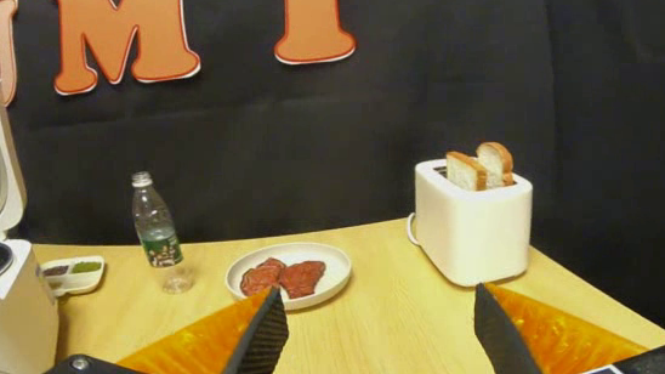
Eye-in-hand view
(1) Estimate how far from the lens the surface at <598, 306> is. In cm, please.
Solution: 37.5 cm
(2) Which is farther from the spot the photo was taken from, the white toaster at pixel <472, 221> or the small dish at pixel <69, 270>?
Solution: The small dish
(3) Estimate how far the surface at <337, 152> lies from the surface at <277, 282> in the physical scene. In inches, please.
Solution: 13.8 in
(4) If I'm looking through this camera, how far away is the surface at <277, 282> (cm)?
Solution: 58.0 cm
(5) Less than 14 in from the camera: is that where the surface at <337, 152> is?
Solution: No
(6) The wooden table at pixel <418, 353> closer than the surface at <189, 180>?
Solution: Yes
